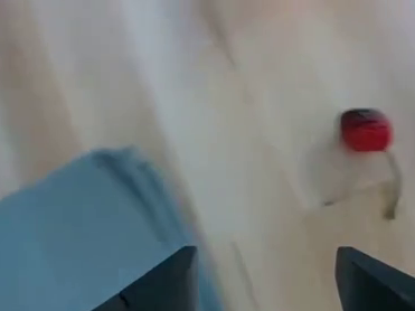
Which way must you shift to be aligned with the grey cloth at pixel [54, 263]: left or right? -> That's left.
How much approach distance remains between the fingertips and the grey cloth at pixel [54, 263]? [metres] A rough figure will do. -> Roughly 0.04 metres.
